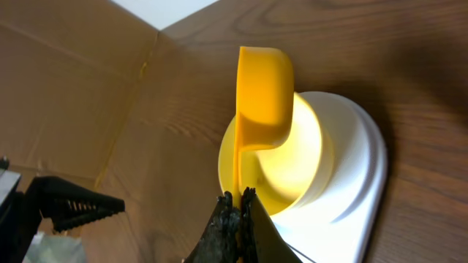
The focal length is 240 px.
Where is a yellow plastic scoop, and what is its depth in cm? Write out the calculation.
Position in the image: (265, 75)
Edges: (235, 127), (289, 129)
Apparent size = sqrt((289 - 235)^2 + (129 - 127)^2) = 54 px
Actual size: about 2.3 cm
Distance from the camera = focal length * actual size / apparent size = 240 * 2.3 / 54 = 10.2 cm
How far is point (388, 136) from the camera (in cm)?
21.8
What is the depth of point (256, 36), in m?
0.427
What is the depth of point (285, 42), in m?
0.364
